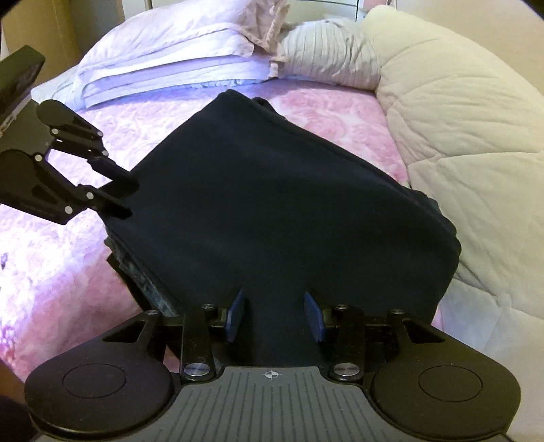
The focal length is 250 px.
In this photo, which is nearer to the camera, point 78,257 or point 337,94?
point 78,257

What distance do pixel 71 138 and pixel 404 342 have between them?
27.6cm

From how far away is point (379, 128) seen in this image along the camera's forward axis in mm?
515

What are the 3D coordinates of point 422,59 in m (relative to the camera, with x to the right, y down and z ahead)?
(0.340, -0.375, 0.374)

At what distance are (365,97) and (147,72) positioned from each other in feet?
2.25

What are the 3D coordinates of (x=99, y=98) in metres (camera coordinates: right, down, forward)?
(-0.623, -0.504, 0.701)

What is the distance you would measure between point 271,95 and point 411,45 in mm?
417

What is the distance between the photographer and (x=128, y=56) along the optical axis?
1.957ft

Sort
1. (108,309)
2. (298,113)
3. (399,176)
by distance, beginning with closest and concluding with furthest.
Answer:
(108,309) → (399,176) → (298,113)

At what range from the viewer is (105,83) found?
2.155 feet

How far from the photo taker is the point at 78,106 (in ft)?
2.34

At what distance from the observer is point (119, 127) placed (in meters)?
0.61

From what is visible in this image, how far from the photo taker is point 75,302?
300mm

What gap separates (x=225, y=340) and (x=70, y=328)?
340mm

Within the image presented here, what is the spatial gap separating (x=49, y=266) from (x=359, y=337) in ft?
1.65

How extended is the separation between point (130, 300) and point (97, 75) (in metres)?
0.83

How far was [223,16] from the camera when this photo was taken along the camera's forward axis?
0.52 m

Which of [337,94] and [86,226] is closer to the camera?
[86,226]

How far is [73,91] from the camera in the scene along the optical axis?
65.8cm

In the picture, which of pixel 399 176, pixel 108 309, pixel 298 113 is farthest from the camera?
pixel 298 113

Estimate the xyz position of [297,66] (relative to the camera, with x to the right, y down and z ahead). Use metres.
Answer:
(0.095, -0.495, 0.636)

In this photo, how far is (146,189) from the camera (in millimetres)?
243

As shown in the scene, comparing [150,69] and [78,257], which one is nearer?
[78,257]
